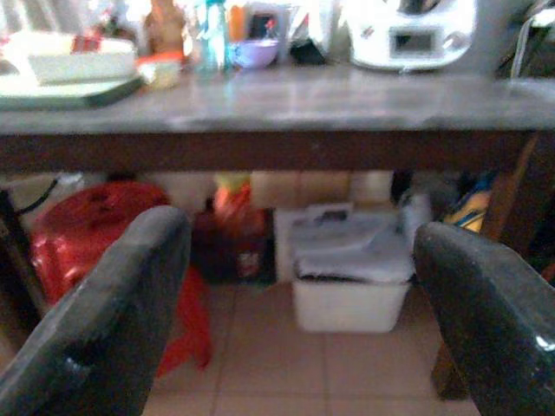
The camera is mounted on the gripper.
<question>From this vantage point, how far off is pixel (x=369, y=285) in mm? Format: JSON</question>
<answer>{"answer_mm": 855}</answer>
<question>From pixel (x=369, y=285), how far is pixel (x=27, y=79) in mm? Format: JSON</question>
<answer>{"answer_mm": 831}</answer>
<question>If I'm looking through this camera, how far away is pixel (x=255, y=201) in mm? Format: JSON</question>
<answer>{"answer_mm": 1018}</answer>
